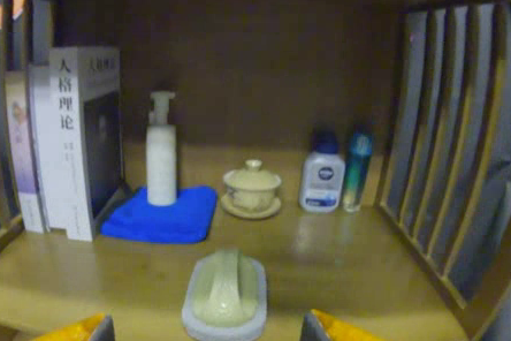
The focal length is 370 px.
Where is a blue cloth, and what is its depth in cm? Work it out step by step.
Position in the image: (146, 224)
Edges: (111, 214), (213, 214)
Size in pixels = 213 - 111 = 102 px
Real size: about 14.3 cm
Depth = focal length * real size / size in pixels = 370 * 14.3 / 102 = 51.9 cm
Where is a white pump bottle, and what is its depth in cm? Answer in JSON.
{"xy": [162, 131], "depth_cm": 53.0}
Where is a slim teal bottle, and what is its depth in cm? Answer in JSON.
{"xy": [357, 172], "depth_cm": 54.3}
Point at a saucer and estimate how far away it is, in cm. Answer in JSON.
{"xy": [229, 206], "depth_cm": 54.8}
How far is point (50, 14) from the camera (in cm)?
47.0
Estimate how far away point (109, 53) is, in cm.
47.6
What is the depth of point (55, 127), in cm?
40.4
